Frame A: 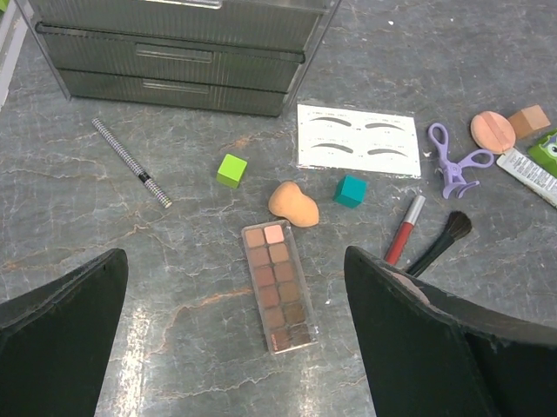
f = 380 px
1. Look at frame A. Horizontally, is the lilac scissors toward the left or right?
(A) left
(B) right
B
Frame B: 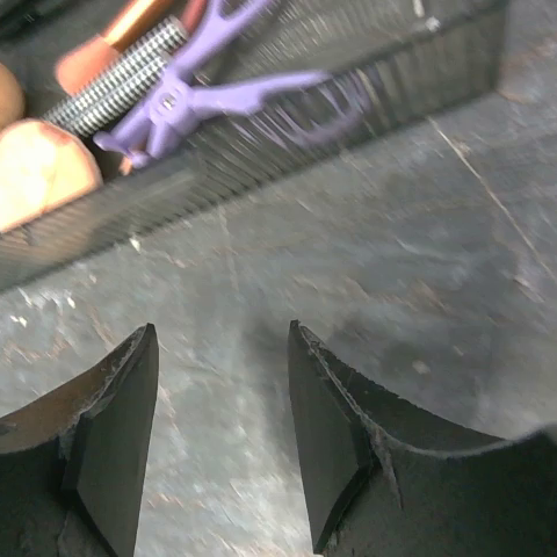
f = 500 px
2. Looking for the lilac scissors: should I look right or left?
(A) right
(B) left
B
